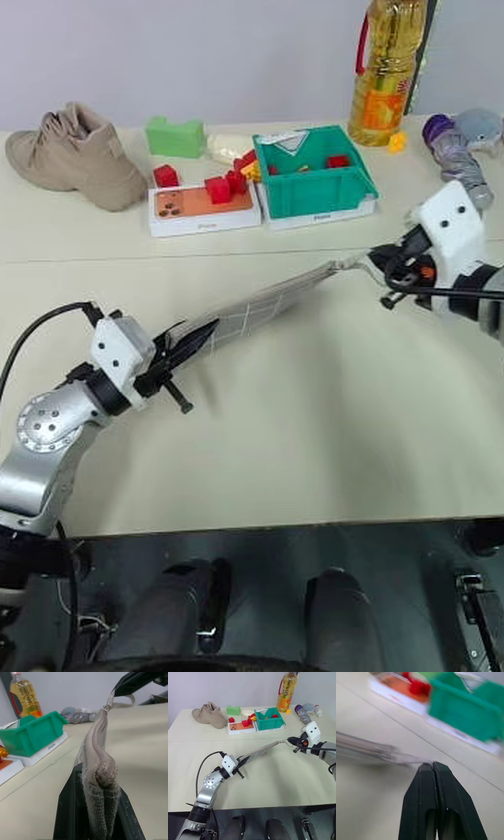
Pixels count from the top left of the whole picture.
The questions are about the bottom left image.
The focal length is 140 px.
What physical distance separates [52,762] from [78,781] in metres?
0.276

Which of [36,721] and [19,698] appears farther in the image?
[19,698]

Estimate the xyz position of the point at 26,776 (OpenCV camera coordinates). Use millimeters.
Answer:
(-130, 46, 303)

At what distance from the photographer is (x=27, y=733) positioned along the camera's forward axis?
316 mm

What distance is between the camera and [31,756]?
0.337 m

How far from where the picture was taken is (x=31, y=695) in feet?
1.774

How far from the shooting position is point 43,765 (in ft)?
1.095

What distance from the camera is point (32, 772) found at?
1.022ft

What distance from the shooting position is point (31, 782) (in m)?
0.277

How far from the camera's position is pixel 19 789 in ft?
0.863

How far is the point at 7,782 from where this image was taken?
297 millimetres

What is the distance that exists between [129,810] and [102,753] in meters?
0.029

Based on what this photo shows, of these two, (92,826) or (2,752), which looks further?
(2,752)

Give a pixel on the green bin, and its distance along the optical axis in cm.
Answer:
(31,737), 32.4 cm

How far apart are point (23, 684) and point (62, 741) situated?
0.296 meters

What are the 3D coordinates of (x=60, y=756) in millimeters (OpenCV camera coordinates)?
(-60, 2, 353)

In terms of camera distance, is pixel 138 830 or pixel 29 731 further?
pixel 29 731

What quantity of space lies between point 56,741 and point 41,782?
174mm
